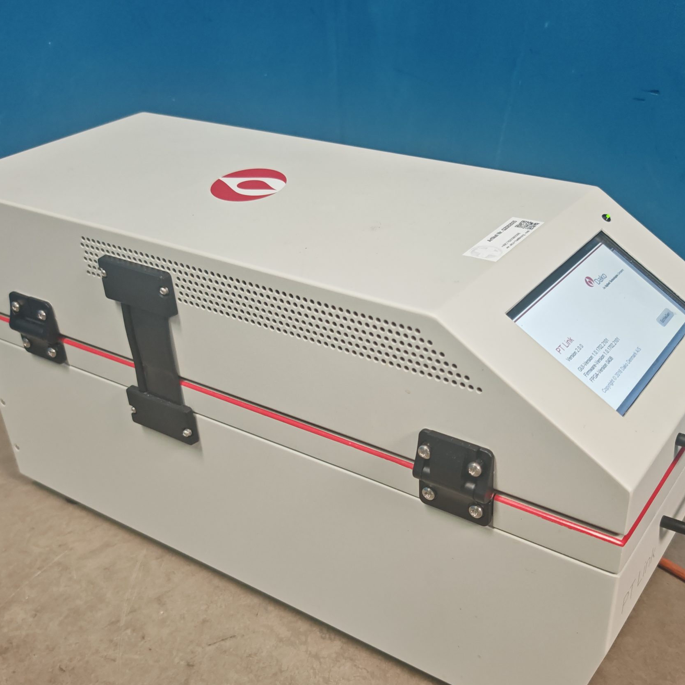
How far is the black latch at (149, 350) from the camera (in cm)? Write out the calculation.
Opposite edges: (133, 262), (170, 436)
Real span ≈ 14.6 cm
Apparent span = √((170 − 133)² + (436 − 262)²) = 178 px
Focal length ≈ 820 px
Depth = focal length × real span / apparent span = 820 × 14.6 / 178 = 67.3 cm
